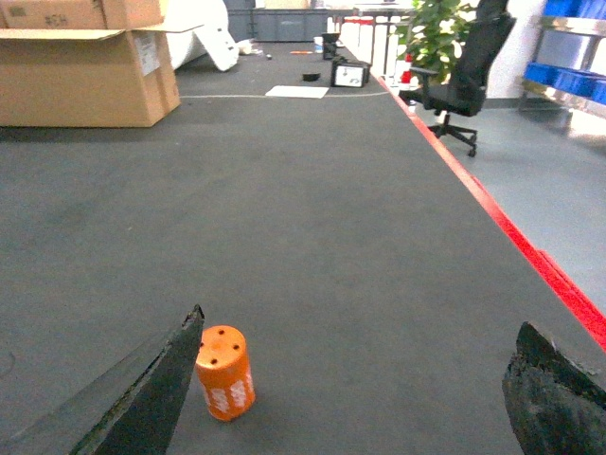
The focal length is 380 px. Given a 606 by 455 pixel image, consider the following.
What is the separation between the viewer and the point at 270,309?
1.555 ft

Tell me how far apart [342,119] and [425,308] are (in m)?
0.799

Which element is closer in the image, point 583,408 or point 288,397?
point 583,408

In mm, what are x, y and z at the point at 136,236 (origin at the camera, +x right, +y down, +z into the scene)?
(-276, 0, 616)

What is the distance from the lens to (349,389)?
0.379 meters

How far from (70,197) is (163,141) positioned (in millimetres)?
319

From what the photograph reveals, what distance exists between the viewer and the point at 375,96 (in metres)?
1.376

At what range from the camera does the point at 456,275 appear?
532 mm

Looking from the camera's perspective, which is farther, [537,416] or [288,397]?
[288,397]

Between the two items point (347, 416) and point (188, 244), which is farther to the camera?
point (188, 244)

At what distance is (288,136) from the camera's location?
1.023 m

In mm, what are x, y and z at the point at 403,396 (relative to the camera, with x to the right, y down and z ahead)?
(94, 157, 372)

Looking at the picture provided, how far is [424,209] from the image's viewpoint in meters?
0.697

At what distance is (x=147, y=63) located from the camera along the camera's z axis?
1046 millimetres

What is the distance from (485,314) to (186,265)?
1.332 feet

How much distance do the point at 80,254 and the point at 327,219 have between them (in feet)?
1.288

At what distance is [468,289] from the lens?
1.664 ft

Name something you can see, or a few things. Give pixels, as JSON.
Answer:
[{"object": "office chair", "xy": [464, 80]}]
